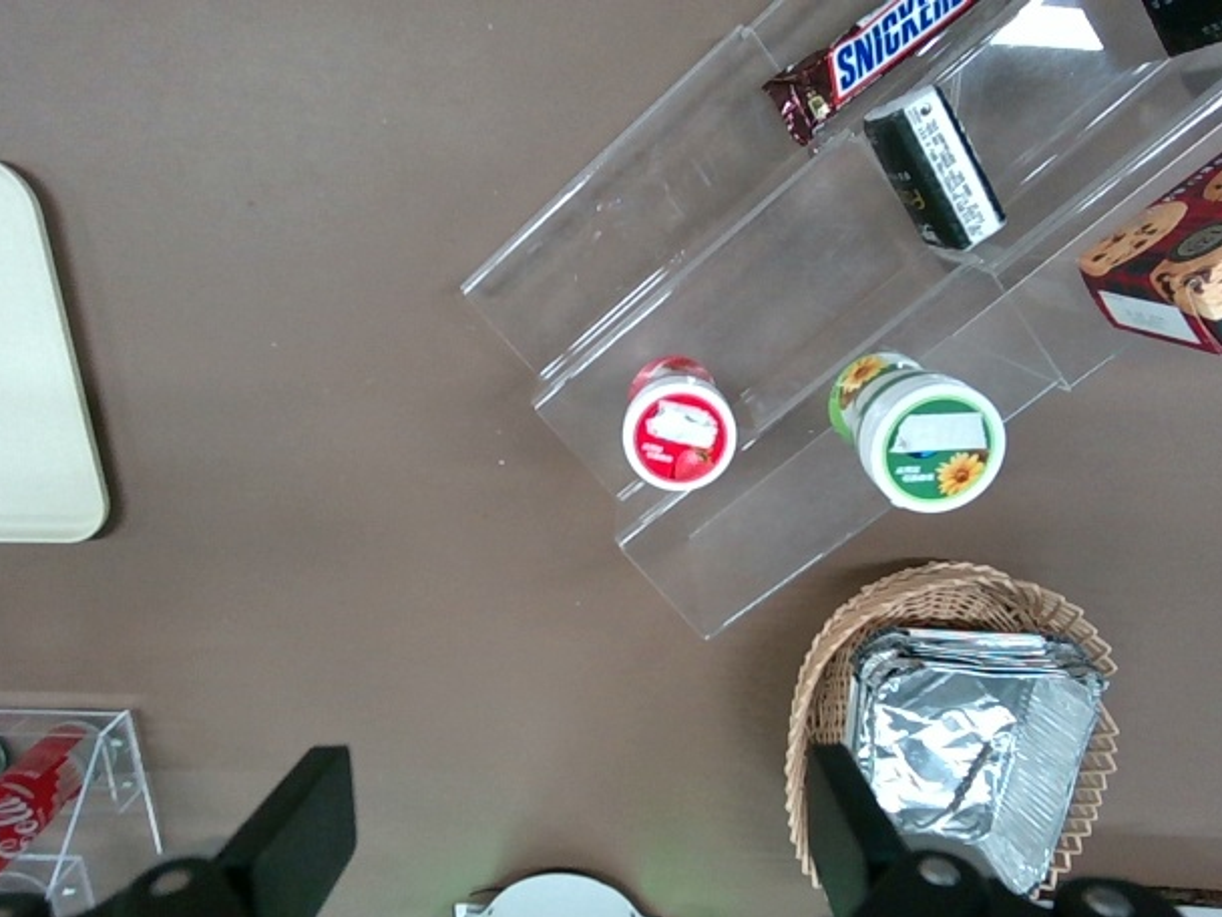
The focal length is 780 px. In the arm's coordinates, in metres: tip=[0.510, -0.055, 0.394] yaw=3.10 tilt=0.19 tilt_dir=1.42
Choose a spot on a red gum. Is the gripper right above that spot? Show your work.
Red gum: pixel (678, 427)
Going straight down, the gripper lands at: (623, 446)
Gap right in the picture: about 0.027 m
Gap up in the picture: about 0.010 m
Picture right, in the arm's axes = (cos(yaw), sin(yaw)) = (cos(3.10), sin(3.10)) = (-0.999, 0.042)
Picture up, in the arm's axes = (-sin(yaw), cos(yaw)) = (-0.042, -0.999)
Move = gap right * picture right + gap up * picture up = 0.027 * (-0.999, 0.042) + 0.010 * (-0.042, -0.999) = (-0.027, -0.009) m
New position = tip + move = (0.510, -0.055) + (-0.027, -0.009) = (0.483, -0.064) m
Distance to move = sqrt((-0.027)^2 + (-0.009)^2) = 0.028 m
Lined up (within 0.02 m)? 0.028 >= 0.02, so no
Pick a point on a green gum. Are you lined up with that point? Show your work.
Green gum: pixel (929, 439)
Going straight down, the gripper lands at: (623, 446)
Gap right in the picture: about 0.123 m
Gap up in the picture: about 0.018 m
Picture right, in the arm's axes = (cos(yaw), sin(yaw)) = (cos(3.10), sin(3.10)) = (-0.999, 0.042)
Picture up, in the arm's axes = (-sin(yaw), cos(yaw)) = (-0.042, -0.999)
Move = gap right * picture right + gap up * picture up = 0.123 * (-0.999, 0.042) + 0.018 * (-0.042, -0.999) = (-0.124, -0.013) m
New position = tip + move = (0.510, -0.055) + (-0.124, -0.013) = (0.386, -0.068) m
Distance to move = sqrt((-0.124)^2 + (-0.013)^2) = 0.125 m
Lined up (within 0.02 m)? 0.125 >= 0.02, so no
